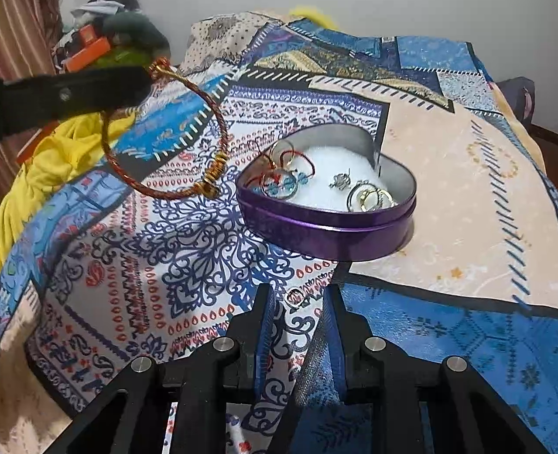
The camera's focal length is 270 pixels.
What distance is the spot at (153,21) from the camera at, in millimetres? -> 1189 millimetres
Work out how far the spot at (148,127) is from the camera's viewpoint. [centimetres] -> 25.4 centimetres
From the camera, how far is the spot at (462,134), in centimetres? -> 20.0 centimetres
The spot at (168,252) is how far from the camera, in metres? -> 0.154 metres
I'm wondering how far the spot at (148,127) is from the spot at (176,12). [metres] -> 1.532 metres
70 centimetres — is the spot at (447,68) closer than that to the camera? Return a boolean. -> True
